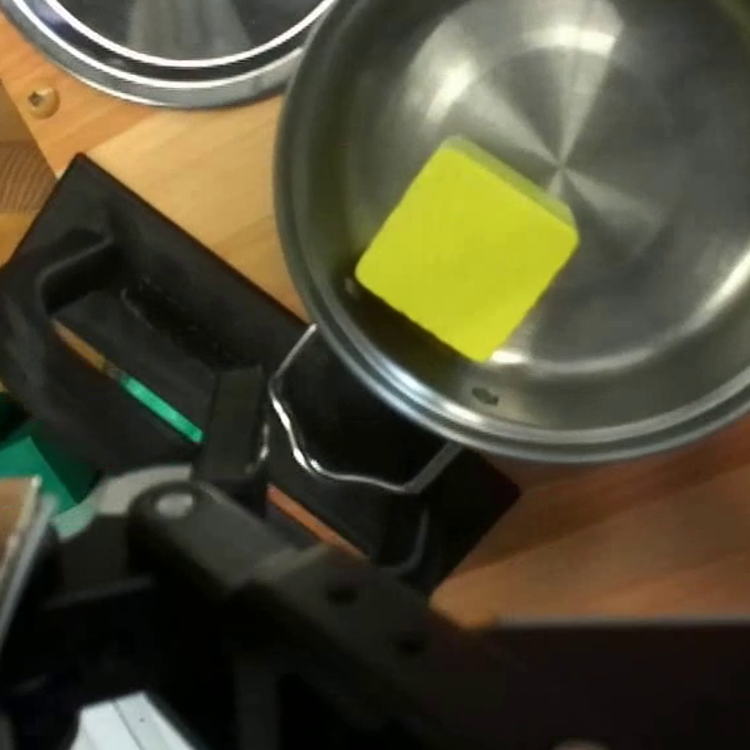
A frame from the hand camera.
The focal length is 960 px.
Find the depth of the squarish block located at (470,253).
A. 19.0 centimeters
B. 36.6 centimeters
A
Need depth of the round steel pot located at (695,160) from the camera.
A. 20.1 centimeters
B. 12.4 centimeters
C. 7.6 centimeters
A
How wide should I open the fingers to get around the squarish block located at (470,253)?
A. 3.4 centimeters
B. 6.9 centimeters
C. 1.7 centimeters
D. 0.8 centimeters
A
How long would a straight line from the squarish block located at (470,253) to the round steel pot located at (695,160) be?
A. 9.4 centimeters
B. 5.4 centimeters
B
